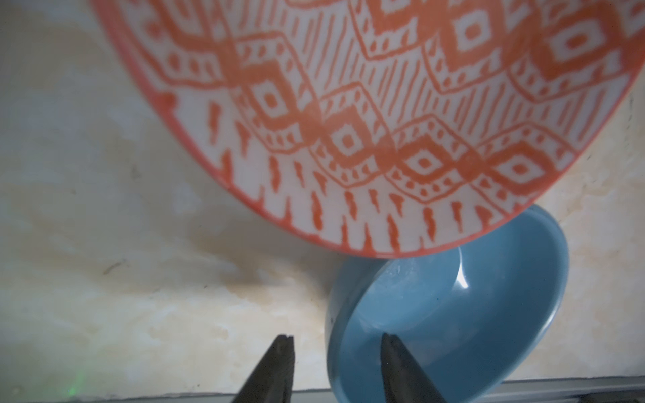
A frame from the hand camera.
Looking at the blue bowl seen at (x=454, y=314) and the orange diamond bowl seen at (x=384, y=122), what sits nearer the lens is the orange diamond bowl.
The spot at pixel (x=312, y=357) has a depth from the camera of 5.4 in.
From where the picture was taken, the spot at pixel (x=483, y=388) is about 4.8 in away.
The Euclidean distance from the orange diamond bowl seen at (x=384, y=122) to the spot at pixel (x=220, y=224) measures 3.1 in.
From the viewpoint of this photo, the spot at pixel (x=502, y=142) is 2.9 in away.
